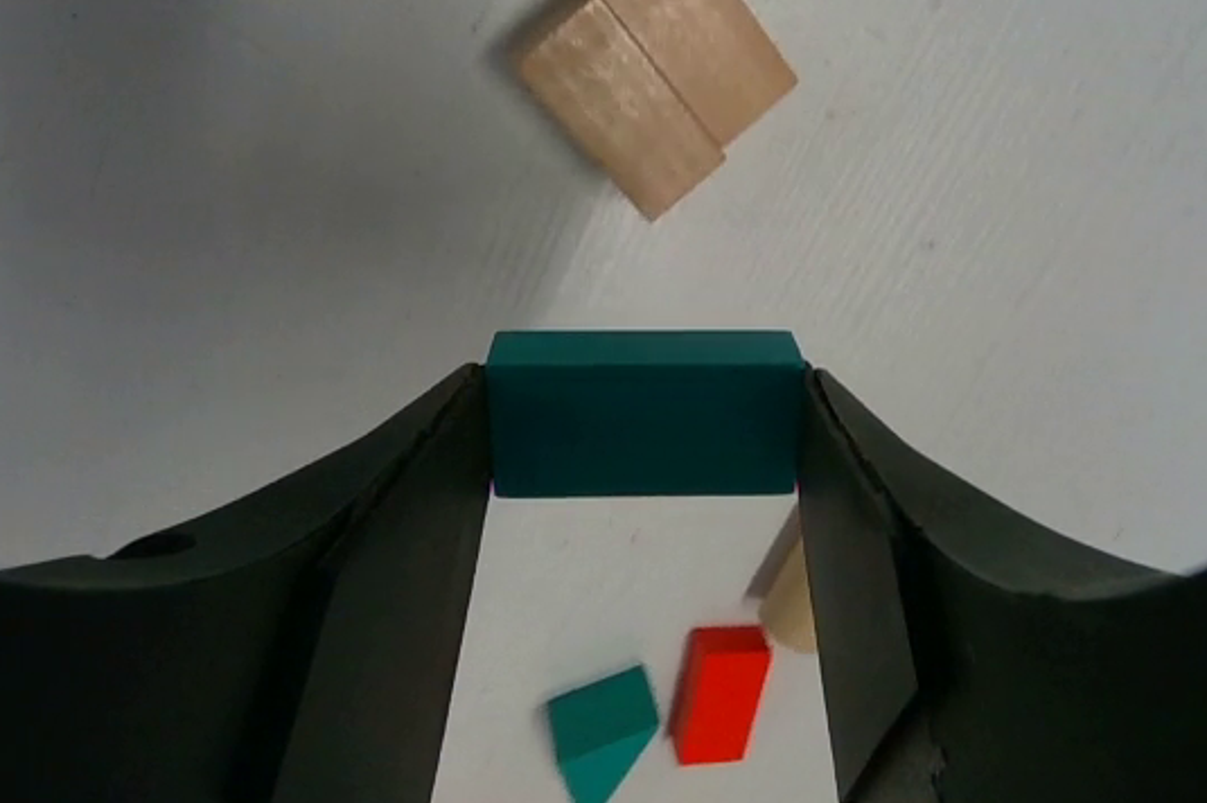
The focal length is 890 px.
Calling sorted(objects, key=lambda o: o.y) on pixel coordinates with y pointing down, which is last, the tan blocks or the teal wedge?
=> The teal wedge.
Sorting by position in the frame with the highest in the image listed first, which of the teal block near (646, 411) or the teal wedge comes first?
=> The teal block.
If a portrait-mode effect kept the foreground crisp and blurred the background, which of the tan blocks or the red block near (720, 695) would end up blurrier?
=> The red block.
